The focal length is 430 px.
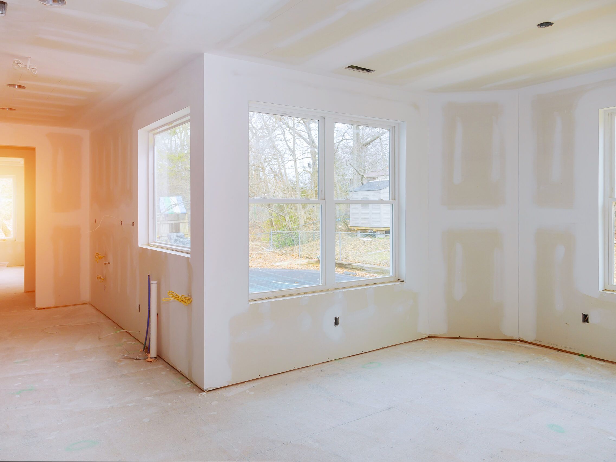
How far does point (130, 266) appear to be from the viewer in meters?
4.87

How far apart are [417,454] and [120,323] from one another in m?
3.94

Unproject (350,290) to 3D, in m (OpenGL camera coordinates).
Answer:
(0.40, -0.56, -4.09)

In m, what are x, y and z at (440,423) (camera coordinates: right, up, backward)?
(0.85, -1.24, -2.78)

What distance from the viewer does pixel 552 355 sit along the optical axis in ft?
13.5

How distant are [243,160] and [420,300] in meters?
2.45

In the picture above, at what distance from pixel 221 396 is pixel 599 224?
12.0ft

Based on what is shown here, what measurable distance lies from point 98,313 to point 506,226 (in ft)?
17.2

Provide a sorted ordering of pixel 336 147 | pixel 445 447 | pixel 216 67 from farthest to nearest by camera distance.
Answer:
pixel 336 147 > pixel 216 67 > pixel 445 447

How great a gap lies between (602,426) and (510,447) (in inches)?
29.2

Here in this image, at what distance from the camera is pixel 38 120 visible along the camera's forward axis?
5.77m

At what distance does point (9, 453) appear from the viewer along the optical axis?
96.1 inches

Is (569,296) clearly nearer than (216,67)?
No

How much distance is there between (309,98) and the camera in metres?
3.82

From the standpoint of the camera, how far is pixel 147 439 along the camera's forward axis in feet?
8.53

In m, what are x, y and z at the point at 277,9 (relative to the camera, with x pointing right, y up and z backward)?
(-0.18, 1.31, -2.54)

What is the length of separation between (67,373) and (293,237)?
223cm

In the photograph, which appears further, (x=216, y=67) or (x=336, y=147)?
(x=336, y=147)

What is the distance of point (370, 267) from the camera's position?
439 cm

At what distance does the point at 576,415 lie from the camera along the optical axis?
2.89 m

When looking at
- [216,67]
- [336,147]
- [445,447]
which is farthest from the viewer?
[336,147]

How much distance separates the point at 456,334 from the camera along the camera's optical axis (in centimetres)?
467

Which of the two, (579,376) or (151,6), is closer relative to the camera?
(151,6)
